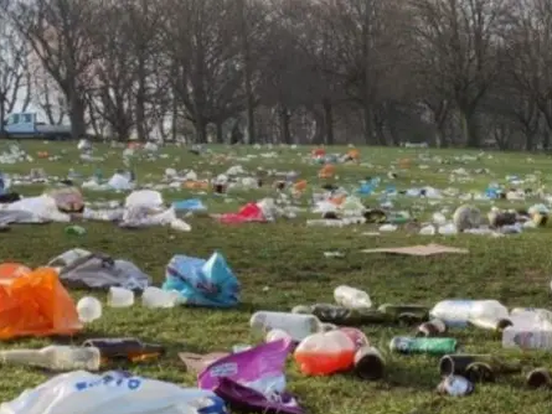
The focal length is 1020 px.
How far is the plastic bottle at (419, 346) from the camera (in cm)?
587.1
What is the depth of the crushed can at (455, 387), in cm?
487.9
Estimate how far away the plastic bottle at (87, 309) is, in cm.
697.7
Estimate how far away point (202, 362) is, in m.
5.42
